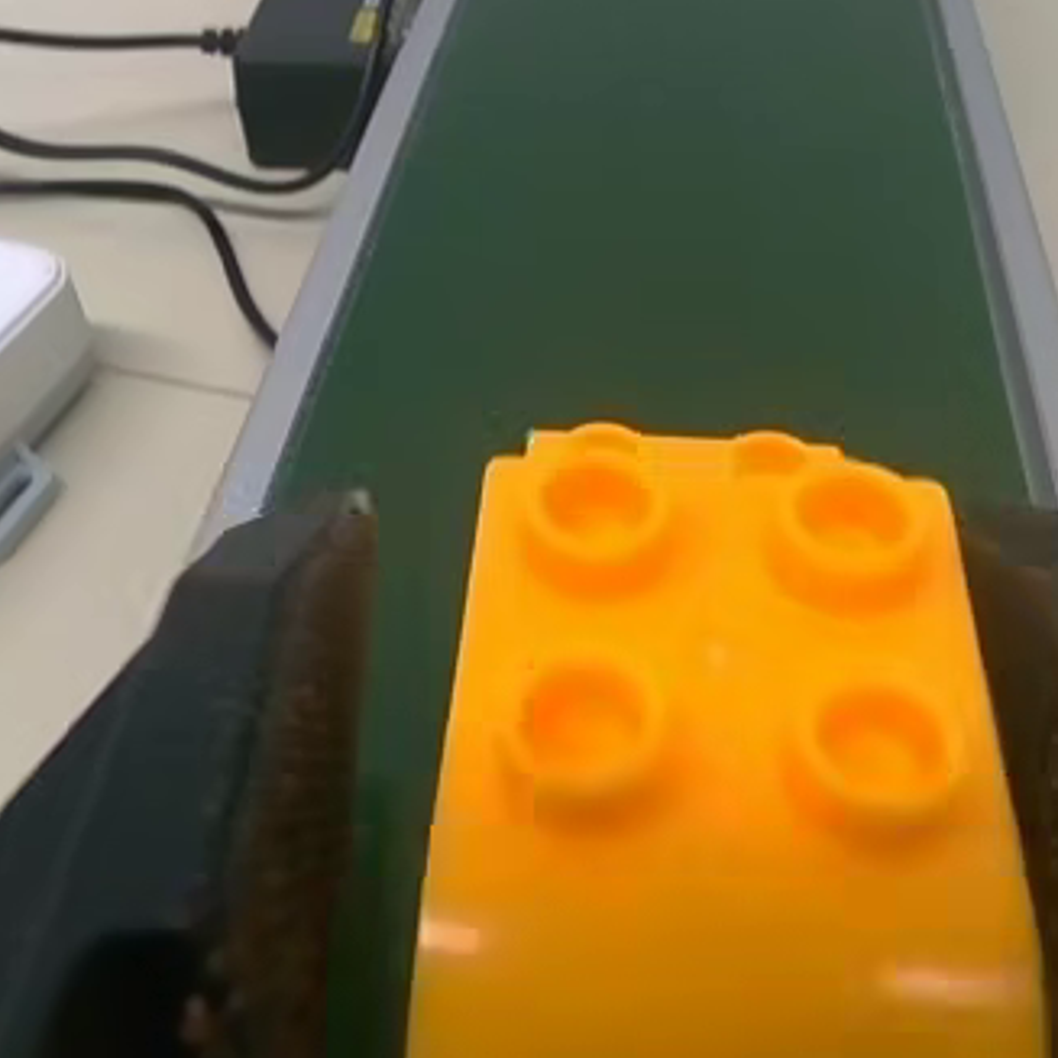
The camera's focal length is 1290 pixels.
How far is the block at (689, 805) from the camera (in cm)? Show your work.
Real span: about 3.4 cm
Endpoints: (435, 805), (1011, 805)
Apparent span = 1011 - 435 = 576 px
Depth = focal length * real span / apparent span = 1290 * 3.4 / 576 = 7.6 cm
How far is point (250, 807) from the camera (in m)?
0.066
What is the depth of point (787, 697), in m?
0.078
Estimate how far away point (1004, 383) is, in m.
0.151
